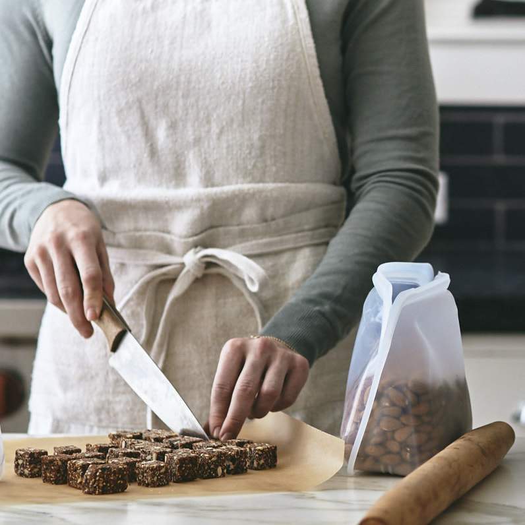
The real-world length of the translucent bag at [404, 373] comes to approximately 0.21 meters.
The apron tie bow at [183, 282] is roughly 0.18 meters across.
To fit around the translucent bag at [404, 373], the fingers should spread 0.11 meters.
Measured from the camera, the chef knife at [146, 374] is 1.57 meters away.
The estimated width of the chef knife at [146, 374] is 0.04 meters.
